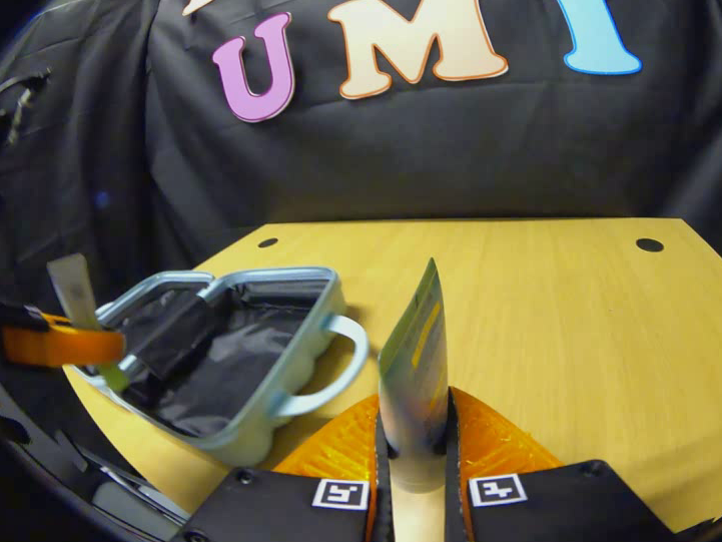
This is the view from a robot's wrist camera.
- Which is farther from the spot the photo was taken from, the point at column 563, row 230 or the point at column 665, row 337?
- The farther one is the point at column 563, row 230.
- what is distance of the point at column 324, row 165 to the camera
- Around 73.0 cm.
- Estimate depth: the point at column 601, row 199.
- It's roughly 52.1 cm from the lens.
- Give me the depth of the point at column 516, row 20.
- Roughly 39.0 cm.
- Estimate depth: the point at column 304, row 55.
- It's about 58.4 cm away.
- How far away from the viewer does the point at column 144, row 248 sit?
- About 87.3 cm.
